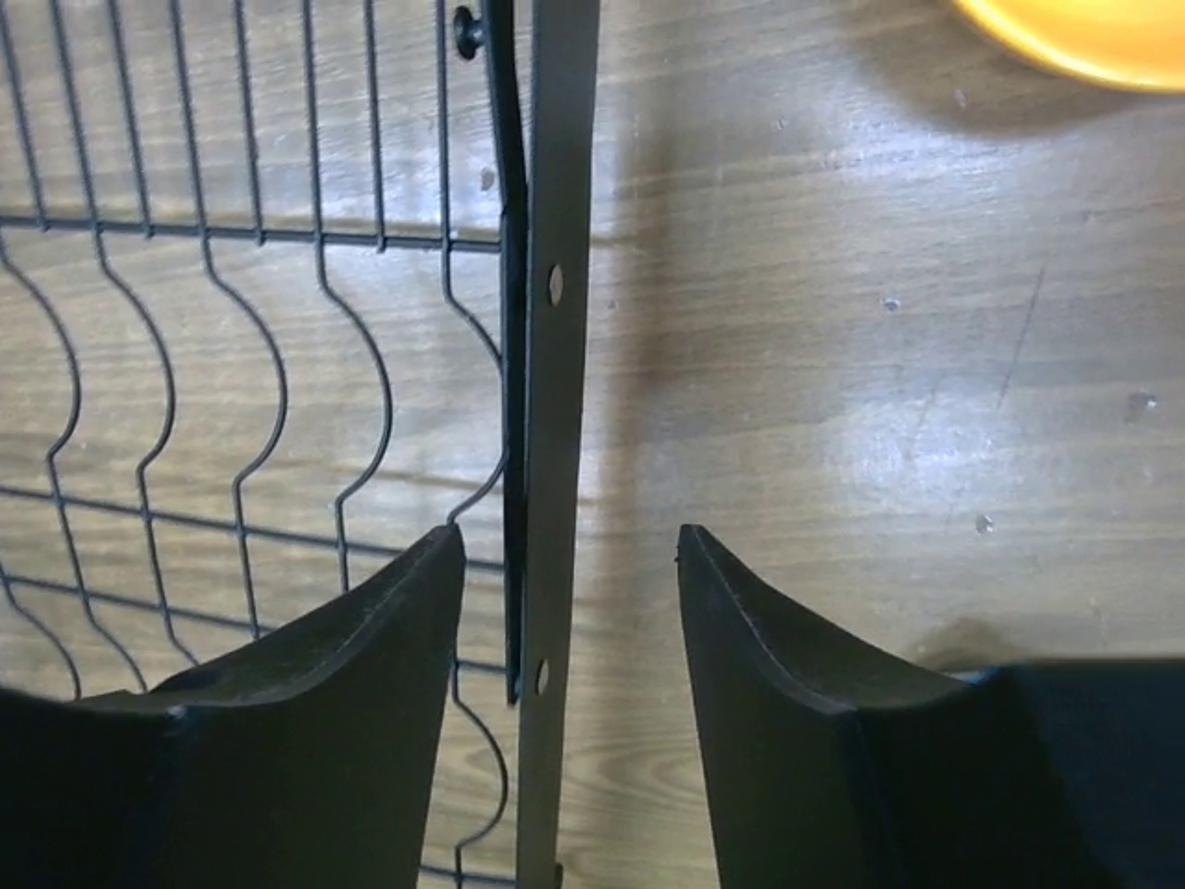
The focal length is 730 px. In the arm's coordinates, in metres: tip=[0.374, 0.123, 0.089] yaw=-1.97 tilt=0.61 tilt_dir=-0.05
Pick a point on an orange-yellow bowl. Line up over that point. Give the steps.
Orange-yellow bowl: at (1124, 45)
Going straight down, the gripper lands at: (632, 444)
Gap right in the picture ≈ 0.094 m
Gap up in the picture ≈ 0.089 m
Picture right, in the arm's axes = (cos(yaw), sin(yaw)) = (cos(-1.97), sin(-1.97)) = (-0.389, -0.921)
Picture up, in the arm's axes = (-sin(yaw), cos(yaw)) = (0.921, -0.389)
Move = gap right · picture right + gap up · picture up = 0.094 · (-0.389, -0.921) + 0.089 · (0.921, -0.389) = (0.045, -0.121) m
Goal = tip + move = (0.374, 0.123) + (0.045, -0.121) = (0.419, 0.002) m
Distance to move = √(0.045² + (-0.121)²) = 0.129 m
Lined up before the move (within 0.02 m)? 0.129 ≥ 0.02, so no
